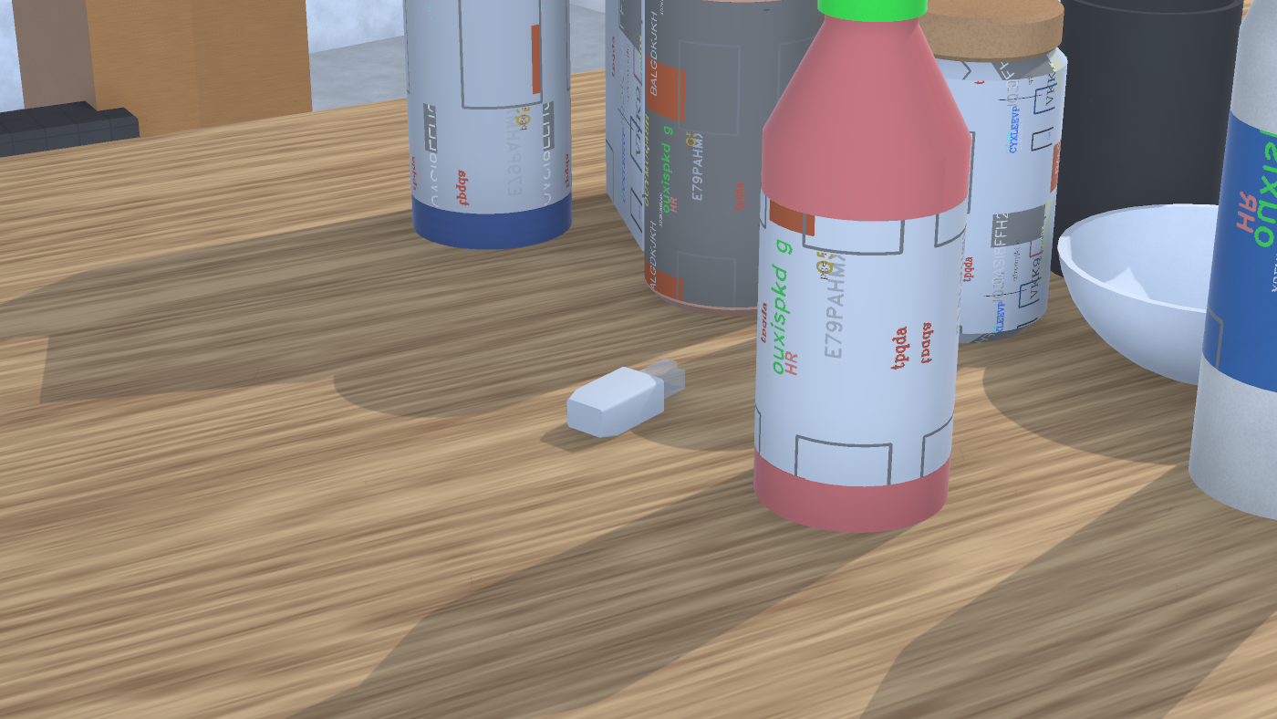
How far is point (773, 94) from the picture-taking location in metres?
0.723

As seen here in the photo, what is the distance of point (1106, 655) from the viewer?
53.9cm

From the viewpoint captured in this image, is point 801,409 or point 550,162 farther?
point 550,162

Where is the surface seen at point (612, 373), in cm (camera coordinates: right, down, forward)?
(-0.9, 0.5, 67.8)

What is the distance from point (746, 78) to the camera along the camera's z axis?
718 mm

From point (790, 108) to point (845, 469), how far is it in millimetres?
105

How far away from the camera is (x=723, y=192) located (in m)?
0.735

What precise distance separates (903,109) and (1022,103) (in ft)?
0.488

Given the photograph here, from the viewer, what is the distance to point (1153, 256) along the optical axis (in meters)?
0.753

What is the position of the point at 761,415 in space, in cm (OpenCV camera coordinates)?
(3.6, 1.7, 61.0)

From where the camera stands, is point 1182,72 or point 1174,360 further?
point 1182,72

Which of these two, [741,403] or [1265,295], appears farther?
[741,403]

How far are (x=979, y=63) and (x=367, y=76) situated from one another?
3.819 meters

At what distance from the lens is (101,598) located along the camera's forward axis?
567mm

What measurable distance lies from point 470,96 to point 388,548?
0.258 metres

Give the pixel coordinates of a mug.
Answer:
[1143, 105]

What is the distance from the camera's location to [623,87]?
831 mm

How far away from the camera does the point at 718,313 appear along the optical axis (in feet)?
2.481
